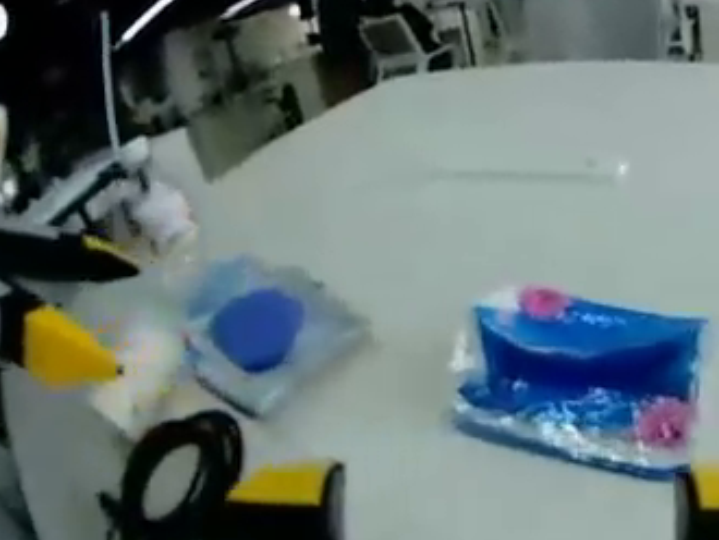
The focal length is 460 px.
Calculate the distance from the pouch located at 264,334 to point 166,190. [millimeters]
Approximately 189 mm.
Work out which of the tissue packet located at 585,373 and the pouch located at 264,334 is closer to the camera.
I'd say the tissue packet.
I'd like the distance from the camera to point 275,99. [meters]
Somewhere near 4.771 m.
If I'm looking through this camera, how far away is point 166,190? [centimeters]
Estimated at 42.8 cm.
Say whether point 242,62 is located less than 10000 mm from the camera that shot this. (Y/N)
Y
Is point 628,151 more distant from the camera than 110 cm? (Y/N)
N
